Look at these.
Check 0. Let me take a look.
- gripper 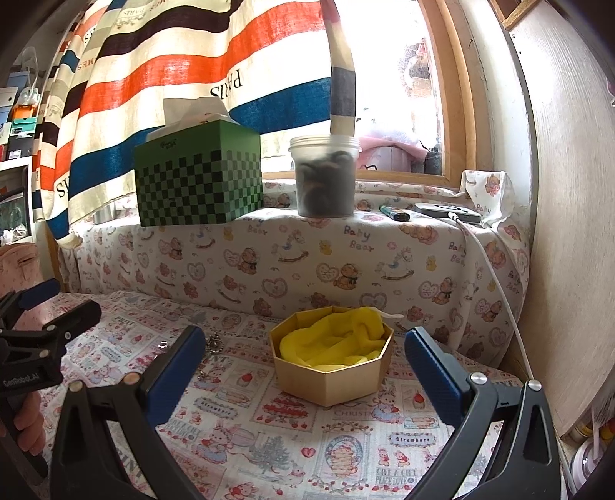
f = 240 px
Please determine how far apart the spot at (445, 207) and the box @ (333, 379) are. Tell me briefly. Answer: approx 273 millimeters
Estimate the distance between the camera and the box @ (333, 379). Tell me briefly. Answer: Depth: 170 millimeters.
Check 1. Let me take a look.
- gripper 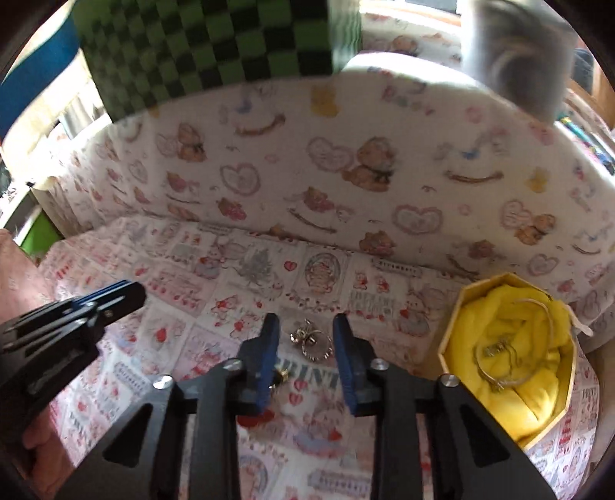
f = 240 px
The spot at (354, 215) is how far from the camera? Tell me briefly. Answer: 164 millimeters or so.
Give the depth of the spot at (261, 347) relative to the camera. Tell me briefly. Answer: About 91 millimeters from the camera.
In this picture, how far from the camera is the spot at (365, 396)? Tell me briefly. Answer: The depth is 67 millimeters.
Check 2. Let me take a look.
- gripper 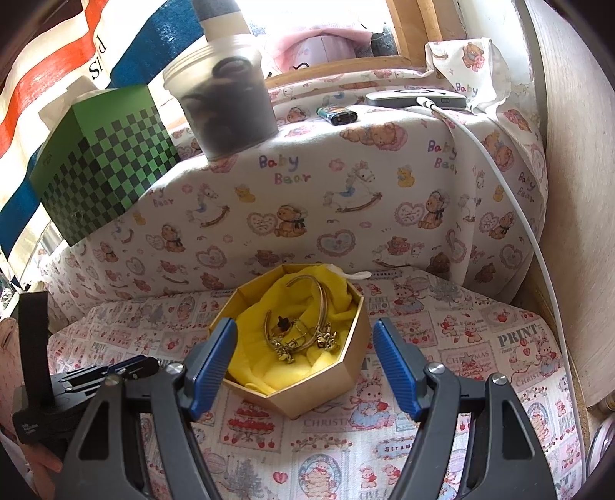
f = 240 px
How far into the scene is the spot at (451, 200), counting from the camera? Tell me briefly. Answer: 174 millimeters.
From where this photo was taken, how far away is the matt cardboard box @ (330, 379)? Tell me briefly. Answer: Estimated at 128 millimeters.
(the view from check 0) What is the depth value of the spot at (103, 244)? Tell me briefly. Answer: About 380 millimeters.
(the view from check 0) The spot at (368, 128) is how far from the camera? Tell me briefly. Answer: Roughly 409 millimeters.
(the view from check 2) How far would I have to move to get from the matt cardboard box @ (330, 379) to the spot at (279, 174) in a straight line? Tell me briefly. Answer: That's roughly 148 millimeters.
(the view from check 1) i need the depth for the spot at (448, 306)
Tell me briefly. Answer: It's about 159 millimeters away.
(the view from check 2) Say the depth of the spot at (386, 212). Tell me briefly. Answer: Looks like 189 millimeters.
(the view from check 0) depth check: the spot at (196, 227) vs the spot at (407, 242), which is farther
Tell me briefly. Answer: Looks like the spot at (196, 227).
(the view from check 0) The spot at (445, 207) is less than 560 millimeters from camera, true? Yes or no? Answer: Yes
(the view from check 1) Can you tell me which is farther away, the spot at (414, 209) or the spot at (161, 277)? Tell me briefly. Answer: My answer is the spot at (161, 277).
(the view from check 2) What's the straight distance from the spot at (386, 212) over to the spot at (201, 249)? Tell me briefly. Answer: roughly 187 millimeters
